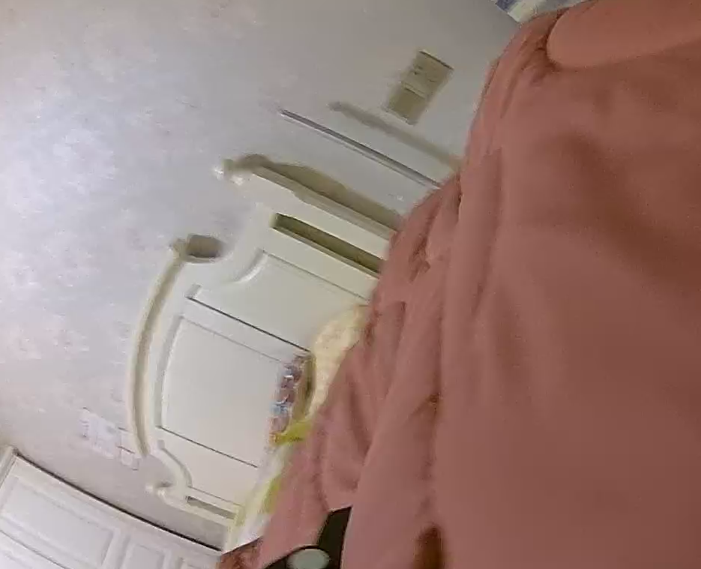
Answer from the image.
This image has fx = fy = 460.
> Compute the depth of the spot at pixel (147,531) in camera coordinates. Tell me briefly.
I'd estimate 5.7 ft.
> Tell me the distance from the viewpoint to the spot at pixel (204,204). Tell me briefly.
Maybe 4.1 ft.
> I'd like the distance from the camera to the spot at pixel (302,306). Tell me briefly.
4.2 ft.
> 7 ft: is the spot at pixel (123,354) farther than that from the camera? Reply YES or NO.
NO
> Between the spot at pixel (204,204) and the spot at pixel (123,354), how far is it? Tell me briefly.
They're about 1.9 ft apart.
